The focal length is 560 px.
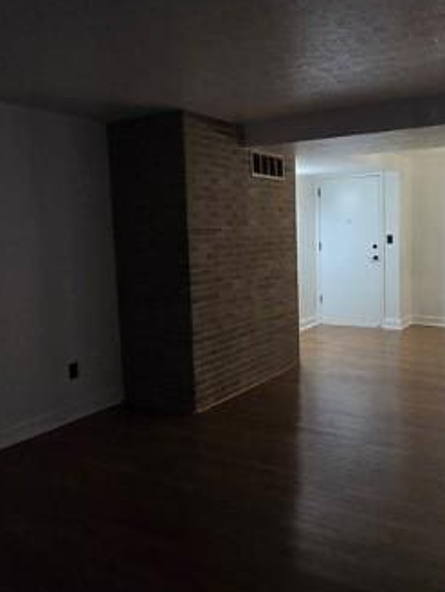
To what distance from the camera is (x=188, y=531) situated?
2.72m

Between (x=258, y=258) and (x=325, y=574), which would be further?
(x=258, y=258)

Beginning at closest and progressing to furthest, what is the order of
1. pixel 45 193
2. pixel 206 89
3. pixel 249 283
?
pixel 206 89 < pixel 45 193 < pixel 249 283

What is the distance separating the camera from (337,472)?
10.7 ft

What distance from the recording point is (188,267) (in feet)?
14.2

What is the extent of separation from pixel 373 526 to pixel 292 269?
327 centimetres

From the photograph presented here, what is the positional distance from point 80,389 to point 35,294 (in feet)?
2.85

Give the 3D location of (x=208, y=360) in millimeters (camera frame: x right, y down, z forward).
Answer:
(-96, 531, 4582)

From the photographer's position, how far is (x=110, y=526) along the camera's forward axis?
111 inches

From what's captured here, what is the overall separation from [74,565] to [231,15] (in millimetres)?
2458

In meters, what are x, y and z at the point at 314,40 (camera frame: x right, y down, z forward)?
(0.45, -1.21, 2.65)

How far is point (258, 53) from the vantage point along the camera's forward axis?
2.85 m

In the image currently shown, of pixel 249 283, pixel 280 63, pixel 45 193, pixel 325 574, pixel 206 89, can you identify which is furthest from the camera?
pixel 249 283

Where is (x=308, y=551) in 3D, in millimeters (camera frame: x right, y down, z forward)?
(395, 1142, 2474)

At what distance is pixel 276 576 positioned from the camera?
2.32 metres

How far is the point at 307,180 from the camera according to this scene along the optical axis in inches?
301

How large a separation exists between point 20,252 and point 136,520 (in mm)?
2130

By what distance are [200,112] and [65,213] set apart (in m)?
1.28

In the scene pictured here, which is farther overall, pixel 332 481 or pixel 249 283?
pixel 249 283

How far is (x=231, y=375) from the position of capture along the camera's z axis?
487cm

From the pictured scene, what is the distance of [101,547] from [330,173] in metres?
5.86

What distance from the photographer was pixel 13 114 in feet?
13.1

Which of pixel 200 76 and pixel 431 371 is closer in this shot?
pixel 200 76
